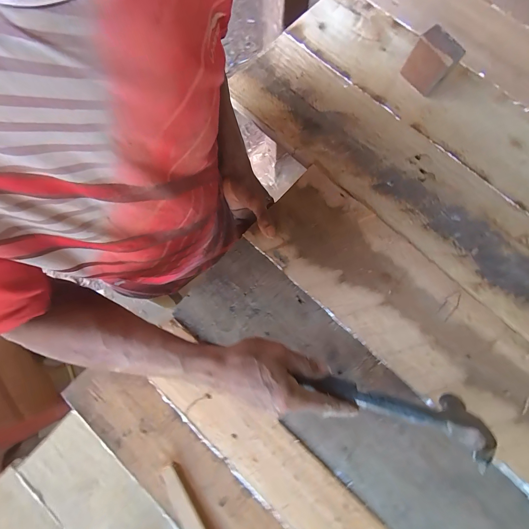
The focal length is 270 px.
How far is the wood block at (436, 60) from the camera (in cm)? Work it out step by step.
Opposite edges: (452, 37), (409, 83)
True size ≈ 11.7 cm
Size in the image = √((452 - 409)² + (83 - 37)²) = 63 px
Depth = focal length · true size / size in the image = 270 · 11.7 / 63 = 50.1 cm
